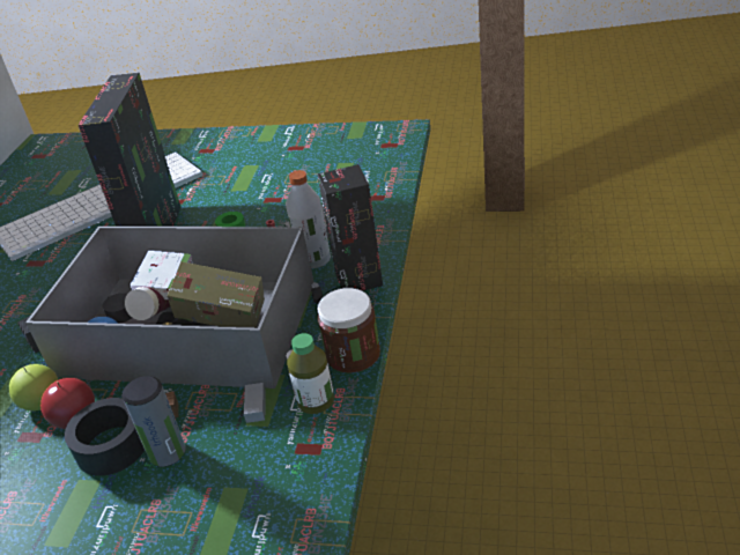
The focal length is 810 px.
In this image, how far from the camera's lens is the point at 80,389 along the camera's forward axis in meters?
1.195

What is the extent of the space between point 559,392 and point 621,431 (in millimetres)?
202

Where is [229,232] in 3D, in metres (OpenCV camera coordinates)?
(-0.243, -0.077, 1.391)

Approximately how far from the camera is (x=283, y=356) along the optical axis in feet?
4.174

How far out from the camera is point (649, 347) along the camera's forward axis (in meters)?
2.290

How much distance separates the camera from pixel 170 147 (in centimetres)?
191.8

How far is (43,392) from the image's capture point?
4.014ft

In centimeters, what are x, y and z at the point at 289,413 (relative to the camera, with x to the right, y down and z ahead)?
(-11.9, 20.1, 118.9)

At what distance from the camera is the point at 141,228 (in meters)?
1.419

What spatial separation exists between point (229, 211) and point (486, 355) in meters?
0.997

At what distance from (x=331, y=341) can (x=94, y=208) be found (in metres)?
0.759

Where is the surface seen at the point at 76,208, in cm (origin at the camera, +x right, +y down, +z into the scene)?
(-62.2, -14.6, 170.9)

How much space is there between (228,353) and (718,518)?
1.267 meters

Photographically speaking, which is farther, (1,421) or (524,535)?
(524,535)

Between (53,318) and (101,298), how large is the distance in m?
0.145

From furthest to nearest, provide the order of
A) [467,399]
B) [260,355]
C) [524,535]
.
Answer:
[467,399]
[524,535]
[260,355]

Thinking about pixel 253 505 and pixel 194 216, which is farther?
pixel 194 216

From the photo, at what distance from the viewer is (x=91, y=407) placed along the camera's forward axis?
1.179 m

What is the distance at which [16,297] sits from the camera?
4.935 feet

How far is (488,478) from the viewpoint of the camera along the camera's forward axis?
200.0 centimetres

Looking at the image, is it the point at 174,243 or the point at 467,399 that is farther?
the point at 467,399

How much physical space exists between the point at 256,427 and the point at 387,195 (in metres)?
0.630

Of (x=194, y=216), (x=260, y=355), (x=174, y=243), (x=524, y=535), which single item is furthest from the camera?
(x=524, y=535)
